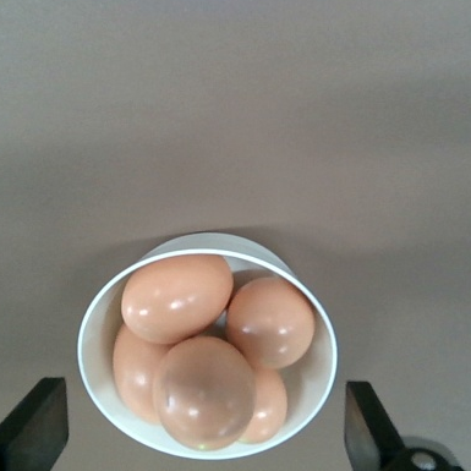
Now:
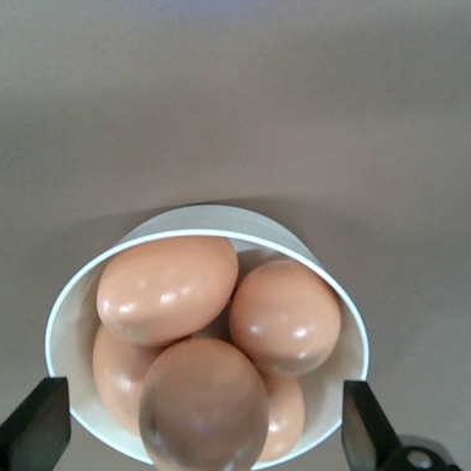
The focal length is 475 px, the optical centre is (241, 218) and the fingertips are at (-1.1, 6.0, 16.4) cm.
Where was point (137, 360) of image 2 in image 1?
[151, 354]
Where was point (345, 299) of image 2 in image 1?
[318, 308]
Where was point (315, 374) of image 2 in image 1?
[293, 368]
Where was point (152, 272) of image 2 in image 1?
[165, 283]
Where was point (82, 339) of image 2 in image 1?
[106, 340]
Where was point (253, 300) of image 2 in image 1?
[245, 307]
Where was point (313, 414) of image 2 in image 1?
[294, 403]
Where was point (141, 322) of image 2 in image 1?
[156, 323]
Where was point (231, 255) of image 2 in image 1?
[228, 272]
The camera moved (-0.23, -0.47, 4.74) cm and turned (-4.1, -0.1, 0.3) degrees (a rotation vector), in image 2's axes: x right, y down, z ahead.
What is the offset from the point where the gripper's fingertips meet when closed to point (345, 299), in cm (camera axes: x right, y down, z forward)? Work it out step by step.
In image 1: (318, 308)
Lens distortion: small
With the camera's turn undone = (318, 308) rotated by (4.1, 0.1, -0.3) degrees = (318, 273)
Parallax in x = 318 - 345 = -27 px
Pixels from centre = 318 - 241 = 77 px
Depth = (focal length * move right - pixels from centre * move ahead) / parallax = (475 * (-0.23) - 77 * 4.74) / (-27) = (-109.25 - 364.98) / (-27) = -474.23 / (-27) = 17.6 cm
Right of the camera = (x - centre x) * depth / focal length = (345 - 241) * 17.6 / 475 = 3.9 cm
Down from the camera = (y - centre y) * depth / focal length = (299 - 218) * 17.6 / 475 = 3.0 cm
From the fingertips = (right, down, depth) - fingertips = (3.9, 3.0, 17.6) - (-1.1, 6.0, 16.4) = (5.0, -3.0, 1.2) cm
Would the fingertips close on that exact spot? no
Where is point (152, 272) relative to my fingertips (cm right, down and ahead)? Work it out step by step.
In image 1: (165, 283)
Lens distortion: small
With the camera's turn undone = (165, 283) rotated by (4.1, 0.1, -0.3) degrees = (167, 249)
Parallax in y = 249 - 272 = -23 px
Pixels from centre = 249 - 218 = 31 px
Depth = (focal length * move down - pixels from centre * move ahead) / parallax = (475 * (-0.47) - 31 * 4.74) / (-23) = (-223.25 - 146.94) / (-23) = -370.19 / (-23) = 16.1 cm
Right of the camera = (x - centre x) * depth / focal length = (152 - 241) * 16.1 / 475 = -3.0 cm
Down from the camera = (y - centre y) * depth / focal length = (272 - 218) * 16.1 / 475 = 1.8 cm
From the fingertips = (right, down, depth) - fingertips = (-3.0, 1.8, 16.1) - (-1.1, 6.0, 16.4) = (-1.9, -4.2, -0.3) cm
Would the fingertips close on that exact spot? no
